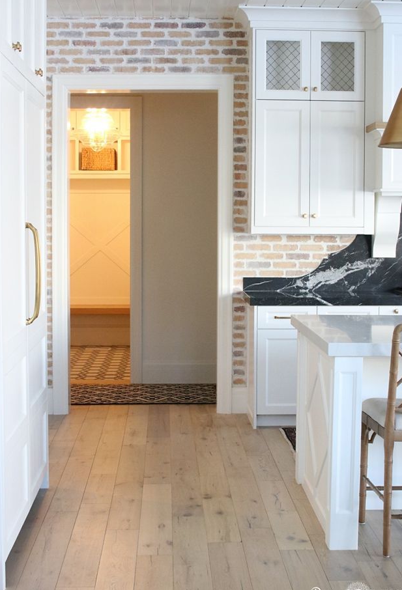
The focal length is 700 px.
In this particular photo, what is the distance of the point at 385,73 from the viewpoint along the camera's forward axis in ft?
15.0

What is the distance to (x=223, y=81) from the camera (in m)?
5.01

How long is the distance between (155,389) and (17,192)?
11.2ft

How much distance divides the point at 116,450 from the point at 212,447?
1.91 ft

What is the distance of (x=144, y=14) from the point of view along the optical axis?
4884 mm

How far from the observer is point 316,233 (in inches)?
190

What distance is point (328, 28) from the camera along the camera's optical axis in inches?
185

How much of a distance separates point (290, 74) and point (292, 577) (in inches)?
130

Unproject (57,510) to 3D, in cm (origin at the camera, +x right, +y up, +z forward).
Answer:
(-68, -103, 339)

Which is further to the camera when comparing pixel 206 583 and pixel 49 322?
pixel 49 322

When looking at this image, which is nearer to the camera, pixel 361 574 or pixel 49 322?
pixel 361 574

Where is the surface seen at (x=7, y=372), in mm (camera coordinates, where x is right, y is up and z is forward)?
(-735, -296, 2684)

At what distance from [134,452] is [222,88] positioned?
8.57 ft

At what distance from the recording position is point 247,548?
2978mm

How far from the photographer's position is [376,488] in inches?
118

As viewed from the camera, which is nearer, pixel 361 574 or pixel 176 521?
pixel 361 574

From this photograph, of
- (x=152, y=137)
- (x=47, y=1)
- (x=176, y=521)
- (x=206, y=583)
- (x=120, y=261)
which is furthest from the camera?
(x=120, y=261)

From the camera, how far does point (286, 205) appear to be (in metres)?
4.78

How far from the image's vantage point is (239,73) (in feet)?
16.4

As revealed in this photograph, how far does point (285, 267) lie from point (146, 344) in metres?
1.77

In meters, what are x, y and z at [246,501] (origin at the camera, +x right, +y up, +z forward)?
(0.23, -1.02, 3.51)

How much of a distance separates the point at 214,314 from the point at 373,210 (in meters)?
1.97

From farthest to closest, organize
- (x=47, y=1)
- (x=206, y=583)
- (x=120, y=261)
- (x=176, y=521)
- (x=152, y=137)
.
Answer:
(x=120, y=261) > (x=152, y=137) > (x=47, y=1) > (x=176, y=521) > (x=206, y=583)
